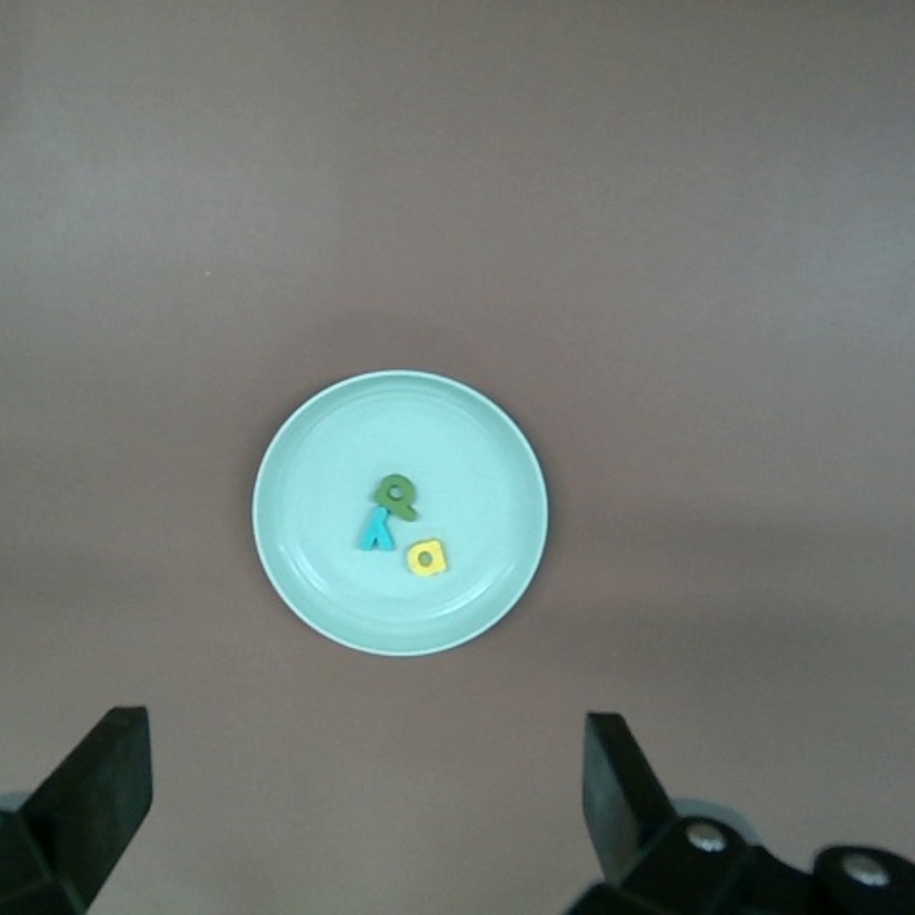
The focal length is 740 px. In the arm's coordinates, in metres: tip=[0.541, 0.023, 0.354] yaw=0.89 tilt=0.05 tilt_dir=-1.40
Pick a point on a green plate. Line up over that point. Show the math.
Green plate: pixel (424, 427)
Going straight down, the gripper lands at: (417, 469)
Error right in the picture ≈ 0.005 m
Error up in the picture ≈ 0.029 m
Picture right, in the arm's axes = (cos(yaw), sin(yaw)) = (cos(0.89), sin(0.89)) = (0.629, 0.777)
Picture up, in the arm's axes = (-sin(yaw), cos(yaw)) = (-0.777, 0.629)
Move = error right × picture right + error up × picture up = 0.005 × (0.629, 0.777) + 0.029 × (-0.777, 0.629) = (-0.019, 0.022) m
Goal = tip + move = (0.541, 0.023) + (-0.019, 0.022) = (0.522, 0.045) m
Distance to move = √((-0.019)² + 0.022²) = 0.029 m
Lined up before moving (within 0.02 m)? 0.029 ≥ 0.02, so no
